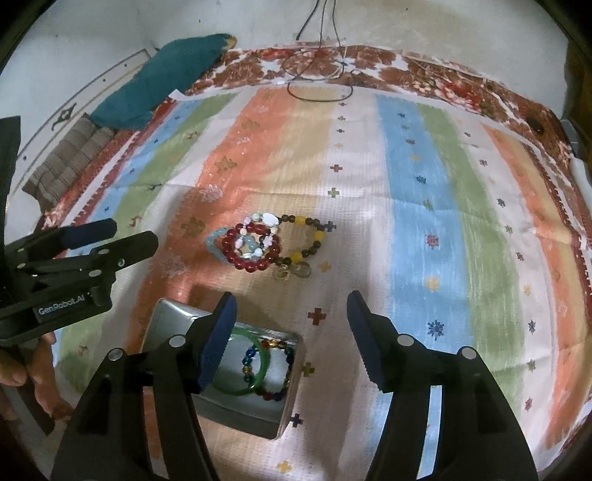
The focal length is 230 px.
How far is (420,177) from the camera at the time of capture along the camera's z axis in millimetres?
317

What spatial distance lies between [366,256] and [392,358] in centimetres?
19.6

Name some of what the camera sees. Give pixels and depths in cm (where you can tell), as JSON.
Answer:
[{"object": "striped cloth", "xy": [407, 185], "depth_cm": 30.9}, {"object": "dark cable", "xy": [318, 85]}, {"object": "green bangle", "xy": [239, 391]}, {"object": "teal cloth", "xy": [162, 81], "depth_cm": 54.9}, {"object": "open metal tin", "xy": [166, 318], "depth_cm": 19.1}, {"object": "multicolour bead bracelet", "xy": [271, 394]}]

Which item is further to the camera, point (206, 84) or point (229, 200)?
point (206, 84)

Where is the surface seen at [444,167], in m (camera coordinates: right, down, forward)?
(0.268, -0.135, 0.330)

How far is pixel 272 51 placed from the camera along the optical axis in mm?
663

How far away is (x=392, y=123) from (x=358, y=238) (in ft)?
1.017

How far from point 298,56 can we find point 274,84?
0.241 meters

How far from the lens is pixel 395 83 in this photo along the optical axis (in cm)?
52.1

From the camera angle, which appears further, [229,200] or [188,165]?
[188,165]

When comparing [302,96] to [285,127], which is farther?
[302,96]

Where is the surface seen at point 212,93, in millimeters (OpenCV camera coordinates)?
(-265, -476, 578)

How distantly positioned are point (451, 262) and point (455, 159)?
0.786 ft

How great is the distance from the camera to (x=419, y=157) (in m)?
0.345

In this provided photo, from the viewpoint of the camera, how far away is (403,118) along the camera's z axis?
418 mm

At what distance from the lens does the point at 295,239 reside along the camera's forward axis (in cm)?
28.2

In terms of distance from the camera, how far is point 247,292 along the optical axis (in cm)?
25.1

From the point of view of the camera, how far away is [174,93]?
565 mm
